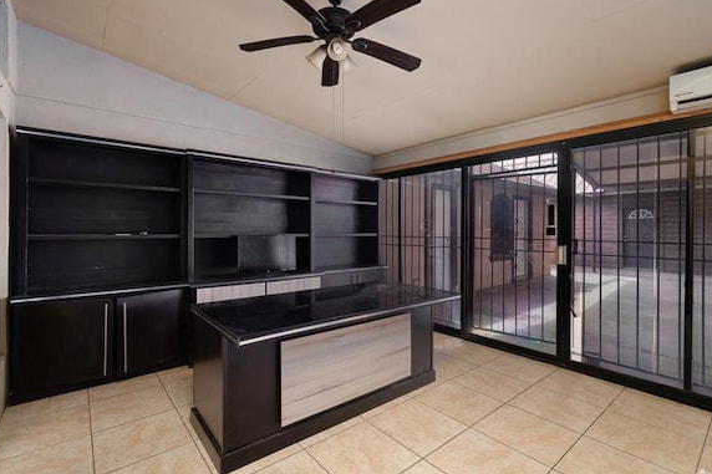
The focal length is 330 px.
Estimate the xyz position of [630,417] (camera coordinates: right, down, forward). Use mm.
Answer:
(2008, 1322, 2543)

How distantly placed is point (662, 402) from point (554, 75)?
280 cm

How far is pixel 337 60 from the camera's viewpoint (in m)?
2.16

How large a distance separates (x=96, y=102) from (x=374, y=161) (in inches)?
150

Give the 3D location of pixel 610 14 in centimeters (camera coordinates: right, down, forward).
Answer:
(161, -142, 216)

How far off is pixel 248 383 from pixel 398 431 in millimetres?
1082

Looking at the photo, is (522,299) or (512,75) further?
(522,299)

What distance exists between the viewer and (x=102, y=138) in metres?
2.91

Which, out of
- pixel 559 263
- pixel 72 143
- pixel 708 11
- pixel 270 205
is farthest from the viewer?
pixel 270 205

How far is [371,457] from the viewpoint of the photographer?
203 cm

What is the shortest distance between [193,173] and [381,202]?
2.83 metres

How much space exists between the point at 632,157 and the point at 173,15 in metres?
4.13

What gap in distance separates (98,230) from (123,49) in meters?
1.77

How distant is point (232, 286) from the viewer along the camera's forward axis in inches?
137

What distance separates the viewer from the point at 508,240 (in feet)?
13.3

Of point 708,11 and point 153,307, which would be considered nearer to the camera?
point 708,11

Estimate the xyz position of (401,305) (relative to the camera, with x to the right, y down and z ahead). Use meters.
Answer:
(0.34, 0.51, 2.54)

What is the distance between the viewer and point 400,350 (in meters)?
2.73

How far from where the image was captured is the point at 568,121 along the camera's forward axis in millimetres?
3490

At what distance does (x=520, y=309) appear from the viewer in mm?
4087

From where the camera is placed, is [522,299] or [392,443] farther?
[522,299]

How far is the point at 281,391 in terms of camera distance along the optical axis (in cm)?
205

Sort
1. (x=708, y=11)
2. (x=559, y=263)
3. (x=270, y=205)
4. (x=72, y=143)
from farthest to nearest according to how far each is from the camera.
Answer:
1. (x=270, y=205)
2. (x=559, y=263)
3. (x=72, y=143)
4. (x=708, y=11)
